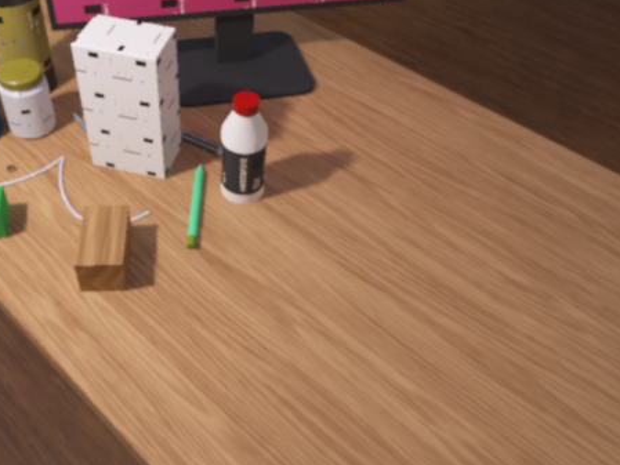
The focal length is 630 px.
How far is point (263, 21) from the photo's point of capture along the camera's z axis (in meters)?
1.07

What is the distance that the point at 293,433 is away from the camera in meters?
0.60

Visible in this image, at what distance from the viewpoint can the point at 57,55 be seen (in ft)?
3.10

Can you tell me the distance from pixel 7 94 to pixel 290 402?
512 mm

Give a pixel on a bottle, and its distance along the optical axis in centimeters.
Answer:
[243, 151], 71.6 centimeters

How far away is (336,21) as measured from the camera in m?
2.45

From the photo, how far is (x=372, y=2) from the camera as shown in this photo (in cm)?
94.4

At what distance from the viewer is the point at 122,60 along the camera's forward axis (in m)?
0.66

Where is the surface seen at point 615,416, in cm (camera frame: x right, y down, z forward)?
(29.0, 17.4, 65.8)

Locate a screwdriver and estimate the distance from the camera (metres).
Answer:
[200, 142], 0.829 metres

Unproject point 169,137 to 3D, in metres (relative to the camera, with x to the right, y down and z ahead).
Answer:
(-0.177, -0.119, 0.773)

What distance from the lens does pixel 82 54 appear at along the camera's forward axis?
668mm

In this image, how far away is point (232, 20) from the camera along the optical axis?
90.4cm
